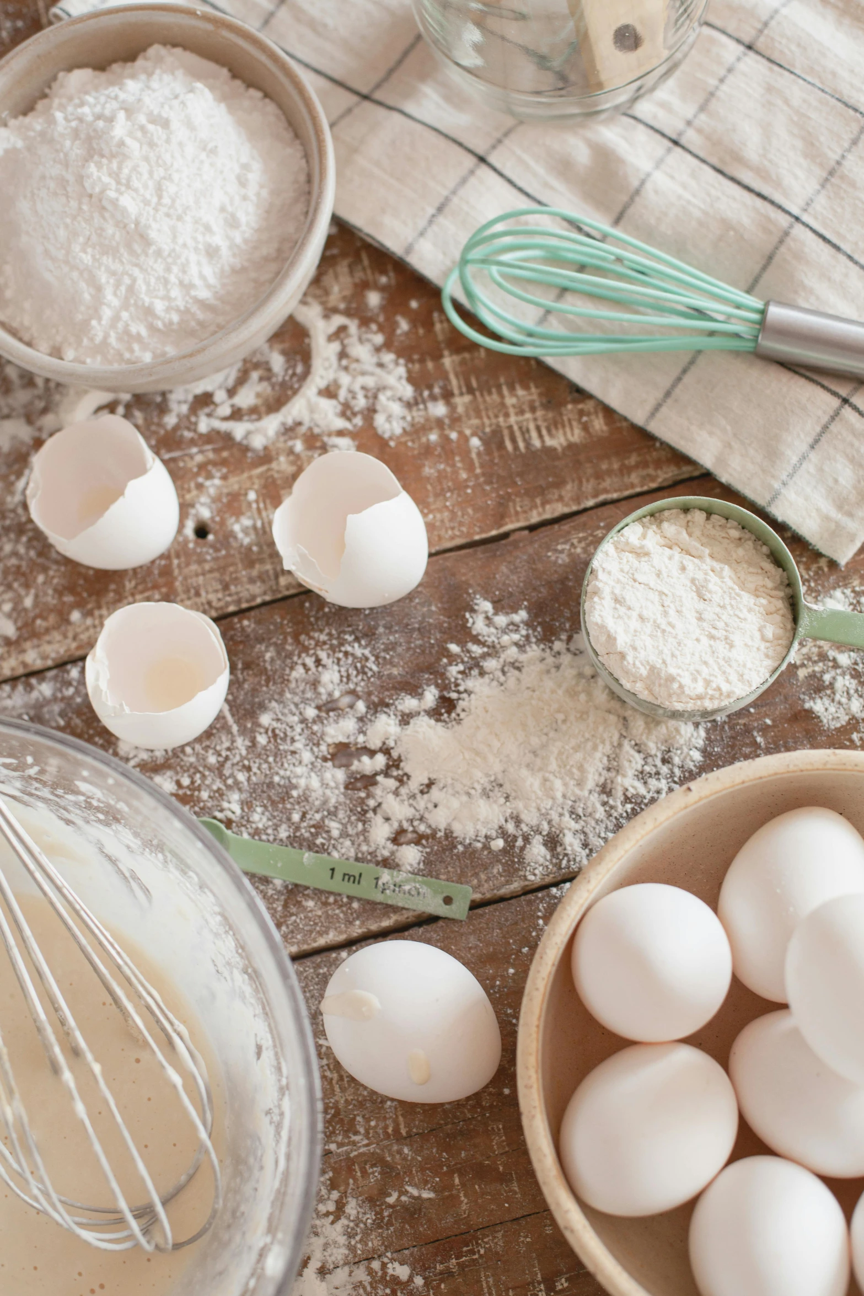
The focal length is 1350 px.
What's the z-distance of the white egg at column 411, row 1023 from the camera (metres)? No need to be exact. Approx. 0.37 m
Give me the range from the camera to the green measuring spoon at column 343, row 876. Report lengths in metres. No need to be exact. Approx. 0.42 m
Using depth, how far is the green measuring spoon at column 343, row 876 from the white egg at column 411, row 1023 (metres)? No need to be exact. Approx. 0.06 m
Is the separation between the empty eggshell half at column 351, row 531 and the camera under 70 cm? Yes
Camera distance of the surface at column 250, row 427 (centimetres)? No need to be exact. Approx. 45 cm
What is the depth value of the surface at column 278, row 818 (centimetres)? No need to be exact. Approx. 43 cm
